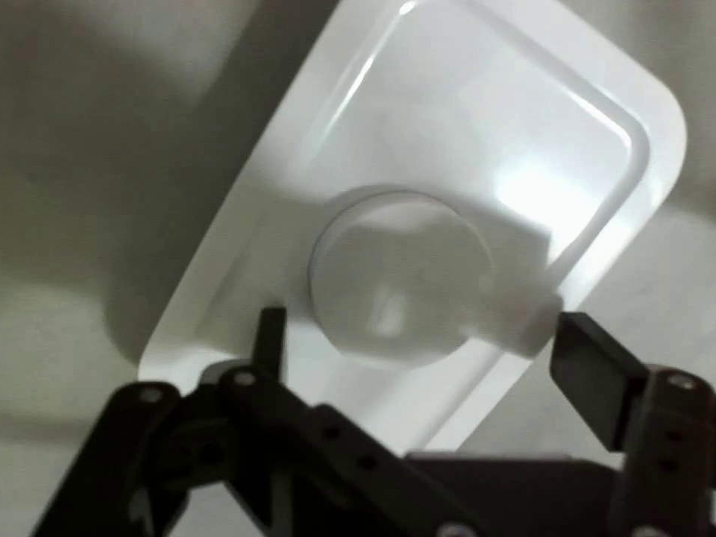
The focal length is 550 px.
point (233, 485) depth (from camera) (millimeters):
115
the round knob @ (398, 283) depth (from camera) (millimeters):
152
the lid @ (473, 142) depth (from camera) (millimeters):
153
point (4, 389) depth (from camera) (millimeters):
191
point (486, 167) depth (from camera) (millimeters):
156
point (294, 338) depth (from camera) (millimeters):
172
